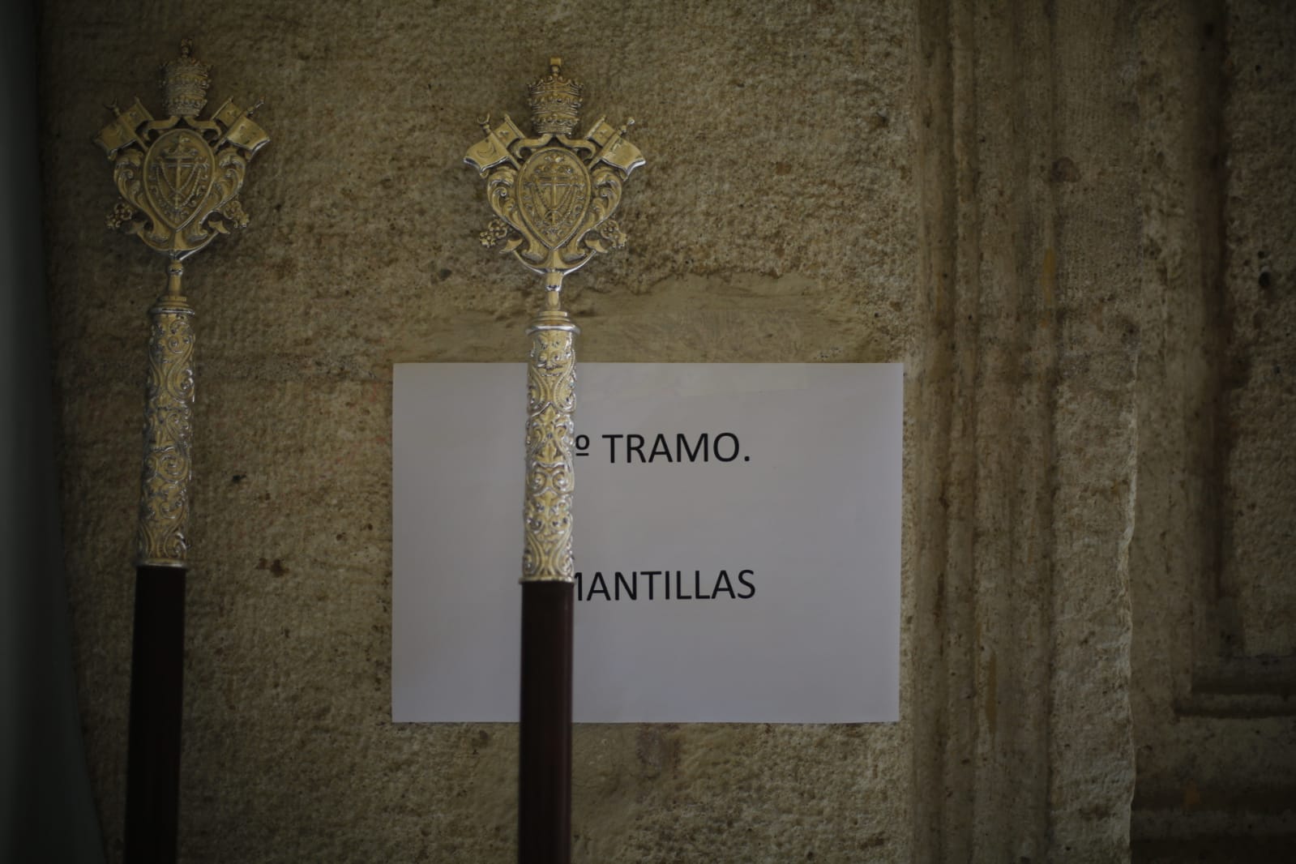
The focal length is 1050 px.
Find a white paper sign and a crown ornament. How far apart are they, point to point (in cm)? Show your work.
White paper sign: at (660, 541), depth ≈ 62.1 cm
Crown ornament: at (555, 181), depth ≈ 57.6 cm
Gap across the image ≈ 21.1 cm
Depth gap = 62.1 − 57.6 = 4.5 cm
Straight-line distance = √(gap across the image² + depth gap²) = √(21.1² + 4.5²) = 21.6 cm
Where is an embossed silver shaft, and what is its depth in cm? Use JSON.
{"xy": [168, 431], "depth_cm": 56.9}
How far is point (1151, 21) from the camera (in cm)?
66.1
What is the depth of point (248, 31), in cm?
62.1
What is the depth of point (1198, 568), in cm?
66.8
